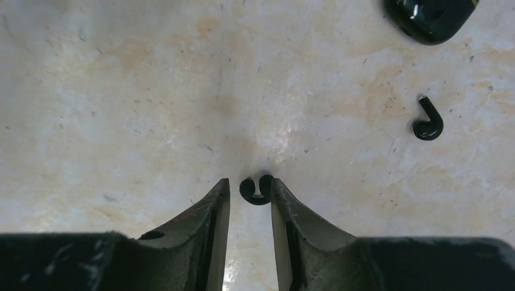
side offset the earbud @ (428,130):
Right 4.9 inches.
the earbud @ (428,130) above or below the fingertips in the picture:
Above.
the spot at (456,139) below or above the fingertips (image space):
Above.
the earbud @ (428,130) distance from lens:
7.2 inches.
